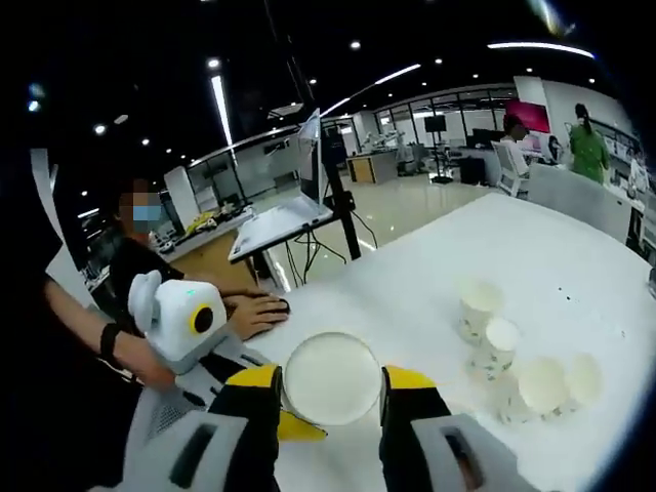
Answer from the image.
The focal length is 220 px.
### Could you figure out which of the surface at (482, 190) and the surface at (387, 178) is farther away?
surface at (387, 178)

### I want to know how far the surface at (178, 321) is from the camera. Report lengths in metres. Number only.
0.12

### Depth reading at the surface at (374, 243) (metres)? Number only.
2.16

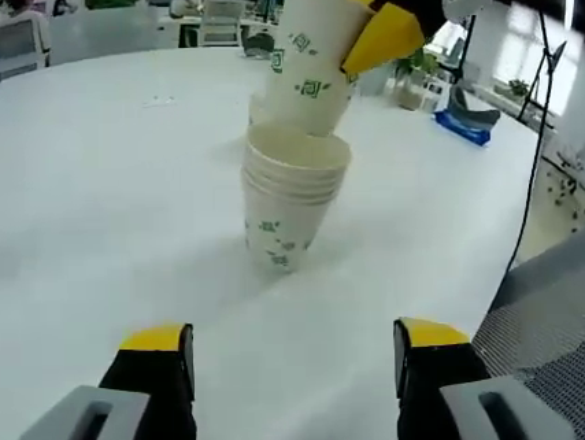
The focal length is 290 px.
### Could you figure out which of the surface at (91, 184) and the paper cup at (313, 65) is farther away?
surface at (91, 184)

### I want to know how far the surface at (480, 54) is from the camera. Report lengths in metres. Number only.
3.79

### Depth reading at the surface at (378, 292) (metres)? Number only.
0.25

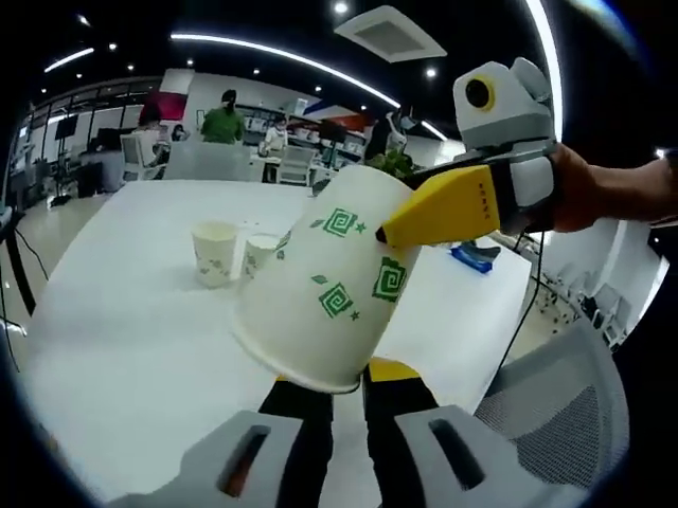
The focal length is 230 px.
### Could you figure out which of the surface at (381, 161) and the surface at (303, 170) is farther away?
surface at (303, 170)

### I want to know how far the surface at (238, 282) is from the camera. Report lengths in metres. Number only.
0.33

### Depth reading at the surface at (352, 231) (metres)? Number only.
0.09

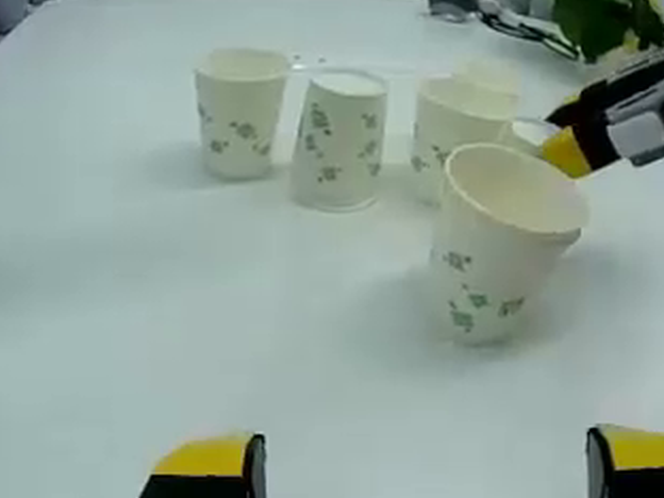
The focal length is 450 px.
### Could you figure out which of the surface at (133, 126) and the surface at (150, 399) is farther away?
surface at (133, 126)

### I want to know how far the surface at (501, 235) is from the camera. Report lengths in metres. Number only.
0.19

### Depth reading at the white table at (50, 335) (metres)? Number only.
0.21

